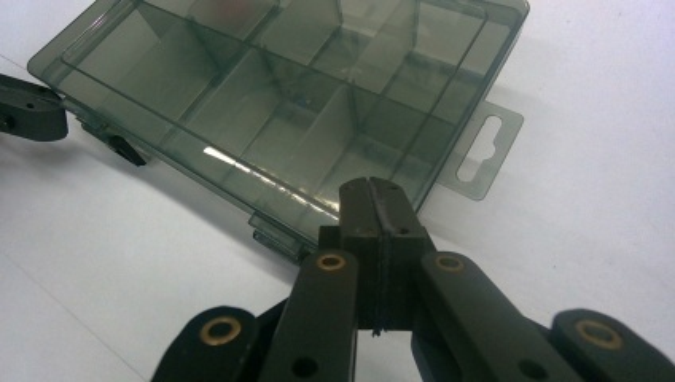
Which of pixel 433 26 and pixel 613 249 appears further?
pixel 433 26

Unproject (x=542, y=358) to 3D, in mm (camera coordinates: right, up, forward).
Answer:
(29, -24, 48)

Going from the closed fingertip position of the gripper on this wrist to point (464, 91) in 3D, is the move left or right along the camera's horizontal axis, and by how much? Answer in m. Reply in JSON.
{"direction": "right", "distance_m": 0.042}

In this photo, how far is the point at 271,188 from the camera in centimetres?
13.3

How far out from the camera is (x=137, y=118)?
150 millimetres

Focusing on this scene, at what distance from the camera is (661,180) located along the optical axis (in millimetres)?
153

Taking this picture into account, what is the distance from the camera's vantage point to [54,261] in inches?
7.05

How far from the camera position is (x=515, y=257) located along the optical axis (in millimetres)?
149

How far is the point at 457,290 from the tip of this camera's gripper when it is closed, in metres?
0.052

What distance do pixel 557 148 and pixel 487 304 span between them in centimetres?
13.8

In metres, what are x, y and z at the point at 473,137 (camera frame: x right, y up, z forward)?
(0.053, 0.020, 0.133)

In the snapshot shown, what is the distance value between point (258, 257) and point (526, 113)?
151 mm

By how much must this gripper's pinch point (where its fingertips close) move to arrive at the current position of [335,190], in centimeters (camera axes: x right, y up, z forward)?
(-1.0, 0.7, 5.6)

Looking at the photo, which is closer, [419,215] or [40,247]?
[419,215]

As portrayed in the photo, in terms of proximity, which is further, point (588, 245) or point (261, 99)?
point (261, 99)

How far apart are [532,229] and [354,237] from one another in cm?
11.2

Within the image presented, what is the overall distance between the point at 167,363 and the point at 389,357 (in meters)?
0.111

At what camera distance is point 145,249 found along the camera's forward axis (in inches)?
6.88

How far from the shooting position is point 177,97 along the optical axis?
19.1 cm

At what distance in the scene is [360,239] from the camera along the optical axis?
0.078 meters

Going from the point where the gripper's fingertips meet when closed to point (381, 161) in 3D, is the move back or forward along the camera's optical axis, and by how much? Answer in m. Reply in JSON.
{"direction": "forward", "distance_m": 0.060}

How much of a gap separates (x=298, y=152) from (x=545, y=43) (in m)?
0.156

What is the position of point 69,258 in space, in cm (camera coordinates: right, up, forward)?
(-13.9, -3.6, 17.9)

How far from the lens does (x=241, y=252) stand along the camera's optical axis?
0.167m
